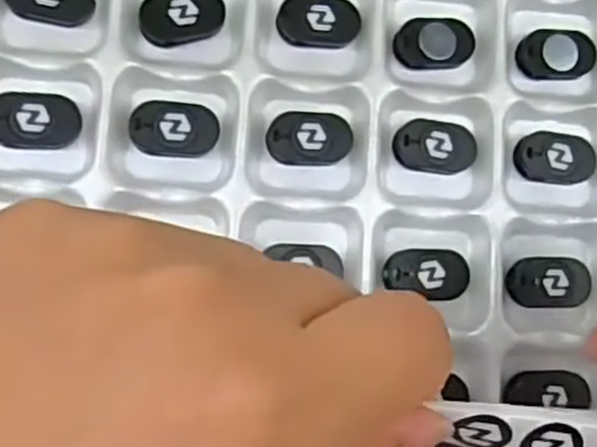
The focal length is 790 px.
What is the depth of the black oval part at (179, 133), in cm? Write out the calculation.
Edge pixels: (128, 126), (219, 133)
True size: about 3.1 cm
Apparent size = sqrt((219 - 128)^2 + (133 - 126)^2) = 91 px
Depth = focal length * true size / apparent size = 790 * 3.1 / 91 = 26.9 cm
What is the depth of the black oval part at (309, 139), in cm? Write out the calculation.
Edge pixels: (265, 138), (353, 138)
True size: about 3.0 cm
Apparent size = 353 - 265 = 88 px
Depth = focal length * true size / apparent size = 790 * 3.0 / 88 = 26.9 cm
